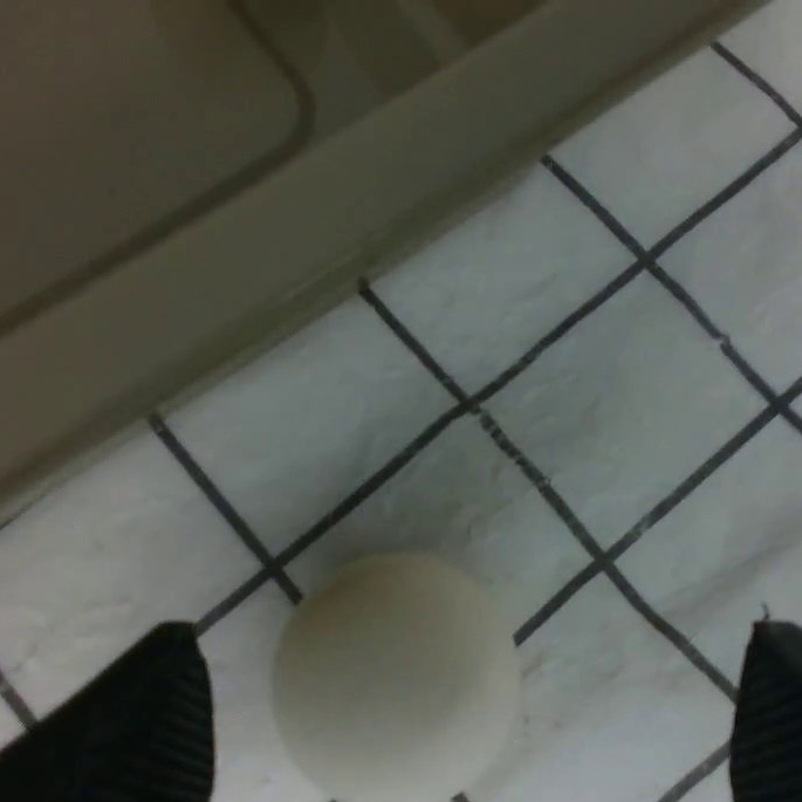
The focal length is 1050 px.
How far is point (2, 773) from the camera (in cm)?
8.3
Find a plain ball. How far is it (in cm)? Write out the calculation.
Location: (398, 671)
Edge pixels: (296, 763), (498, 607)
Size in the image = √((498 - 296)² + (763 - 607)²) = 255 px
Real size ≈ 4.2 cm
Depth = focal length · real size / size in the image = 1050 · 4.2 / 255 = 17.3 cm
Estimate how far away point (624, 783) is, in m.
0.187
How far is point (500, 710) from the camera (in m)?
0.172
